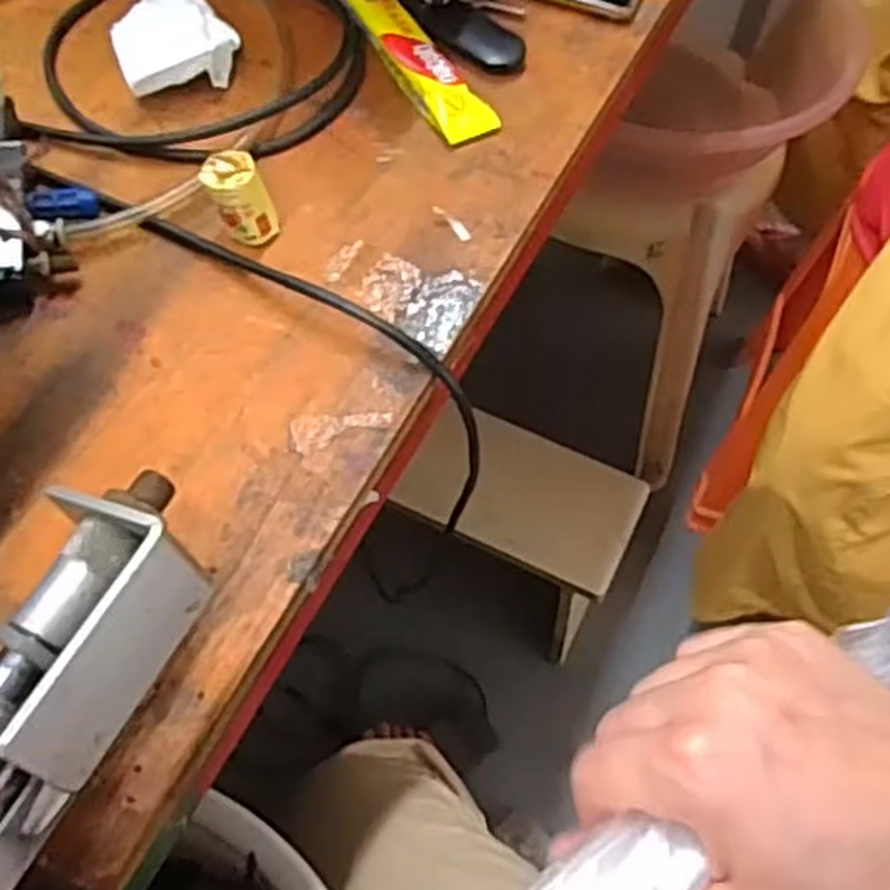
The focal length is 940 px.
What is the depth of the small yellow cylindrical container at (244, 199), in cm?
44.1
